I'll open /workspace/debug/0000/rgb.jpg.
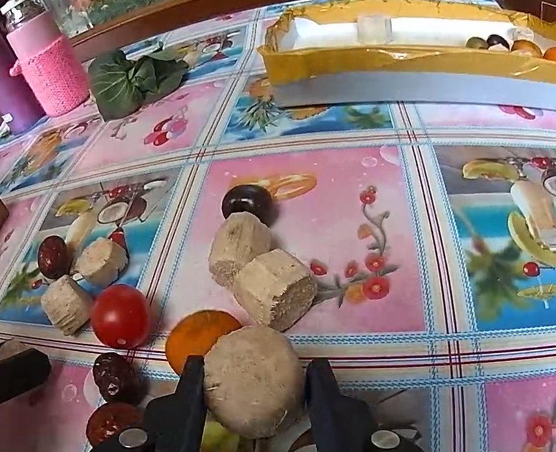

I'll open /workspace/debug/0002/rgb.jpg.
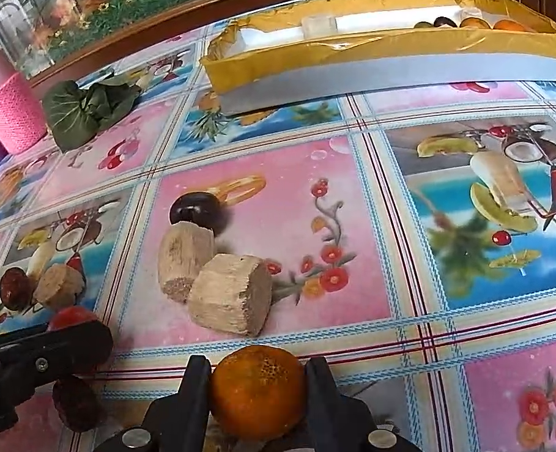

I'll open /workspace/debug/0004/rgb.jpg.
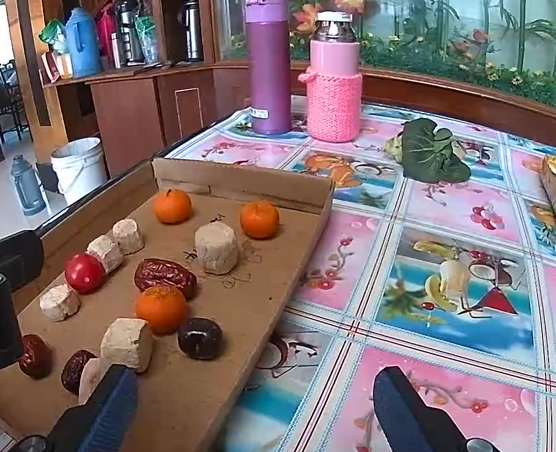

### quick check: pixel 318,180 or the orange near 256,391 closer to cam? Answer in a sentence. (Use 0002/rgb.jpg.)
Looking at pixel 318,180 and the orange near 256,391, what sits nearer the lens is the orange near 256,391.

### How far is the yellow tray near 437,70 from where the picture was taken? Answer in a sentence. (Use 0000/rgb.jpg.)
The yellow tray near 437,70 sits 23.2cm from the camera.

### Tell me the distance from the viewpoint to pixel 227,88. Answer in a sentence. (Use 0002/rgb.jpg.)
From the lens, pixel 227,88 is about 26.0cm away.

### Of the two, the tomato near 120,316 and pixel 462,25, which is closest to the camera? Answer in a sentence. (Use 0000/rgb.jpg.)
Looking at the tomato near 120,316 and pixel 462,25, what sits nearer the lens is the tomato near 120,316.

